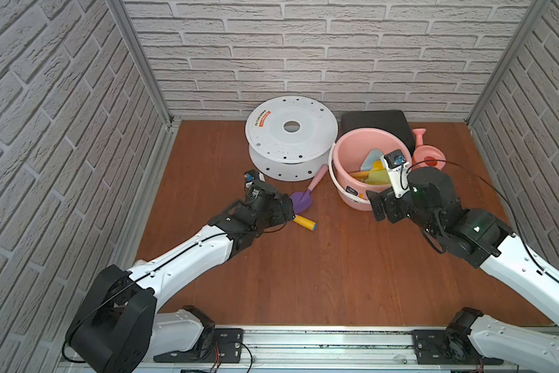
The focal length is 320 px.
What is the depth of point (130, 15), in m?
0.94
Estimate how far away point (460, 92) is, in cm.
116.3
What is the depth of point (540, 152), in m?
0.91
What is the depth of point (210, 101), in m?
1.21
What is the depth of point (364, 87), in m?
1.15
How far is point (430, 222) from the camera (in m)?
0.56
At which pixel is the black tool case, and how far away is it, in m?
(398, 117), 1.177 m
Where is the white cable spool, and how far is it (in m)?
(288, 139), 1.046 m
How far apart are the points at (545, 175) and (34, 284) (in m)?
1.27
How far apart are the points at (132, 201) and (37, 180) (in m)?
0.41
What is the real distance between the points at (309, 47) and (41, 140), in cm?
74.4
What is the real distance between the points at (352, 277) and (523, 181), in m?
0.61
